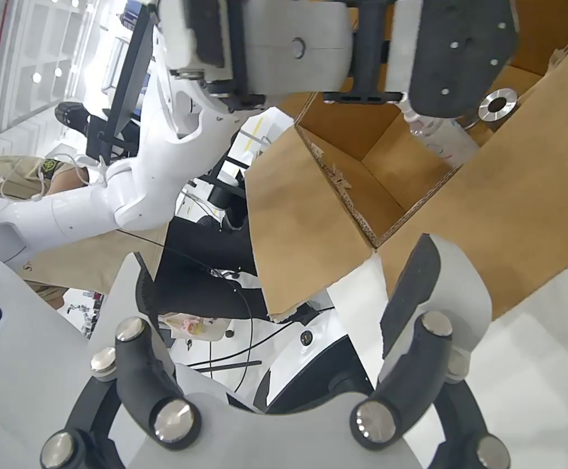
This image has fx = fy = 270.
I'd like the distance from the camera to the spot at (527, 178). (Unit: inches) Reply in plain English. Relative to the camera, the spot at (527, 178) sits at a depth of 6.0 inches.
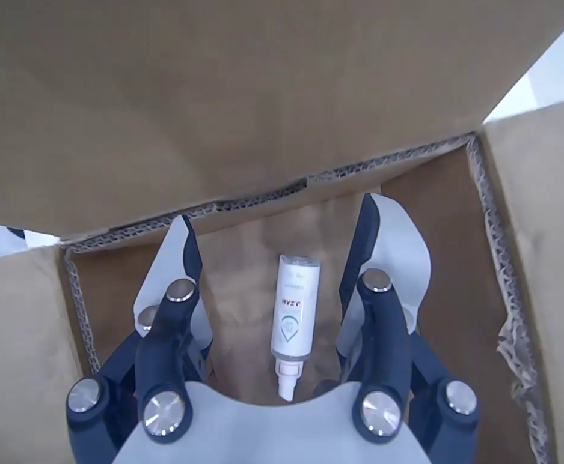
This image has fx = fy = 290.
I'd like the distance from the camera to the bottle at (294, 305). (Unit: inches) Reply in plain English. Relative to the camera, the bottle at (294, 305) sits at a depth of 10.3 inches.
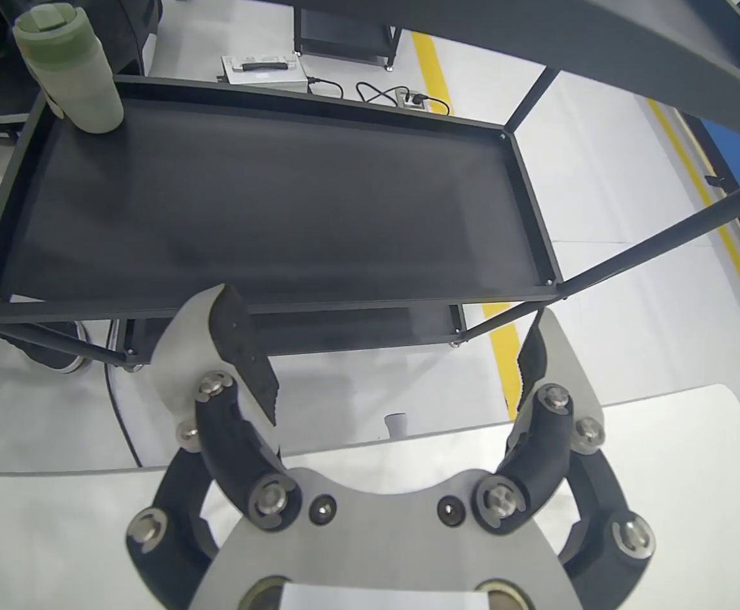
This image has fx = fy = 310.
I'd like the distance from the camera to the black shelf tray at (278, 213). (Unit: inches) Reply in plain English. Relative to the camera, the black shelf tray at (278, 213) sits at a depth of 18.1 inches.
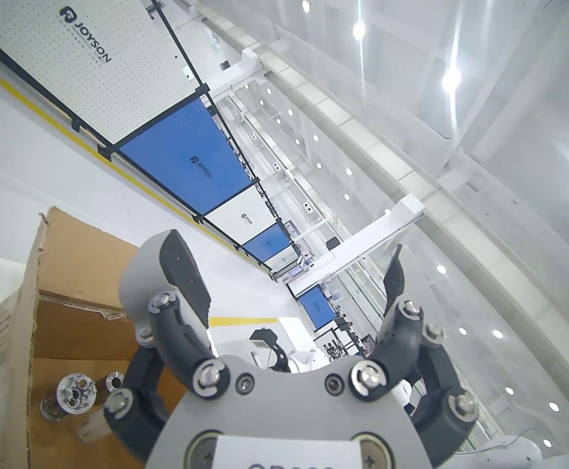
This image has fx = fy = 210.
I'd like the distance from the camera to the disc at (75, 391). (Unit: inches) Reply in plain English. Relative to the camera, the disc at (75, 391) sits at a depth of 11.0 inches.
